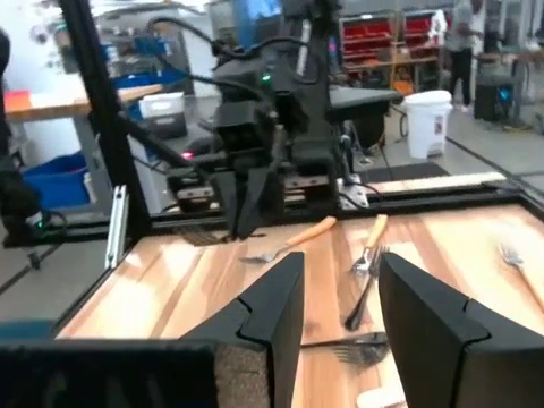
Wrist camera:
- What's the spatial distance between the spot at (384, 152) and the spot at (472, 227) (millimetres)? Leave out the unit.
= 3349
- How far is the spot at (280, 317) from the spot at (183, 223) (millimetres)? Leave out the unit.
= 700
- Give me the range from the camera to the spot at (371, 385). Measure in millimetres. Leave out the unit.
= 350
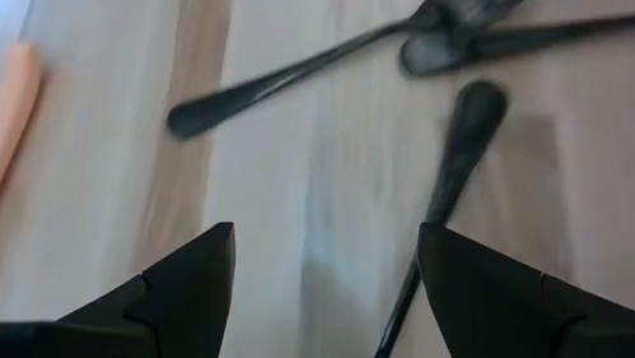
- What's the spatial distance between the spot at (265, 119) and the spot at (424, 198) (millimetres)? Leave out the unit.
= 69
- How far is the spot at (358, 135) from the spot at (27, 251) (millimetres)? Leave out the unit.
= 152
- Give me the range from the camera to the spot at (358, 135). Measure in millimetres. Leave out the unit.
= 157
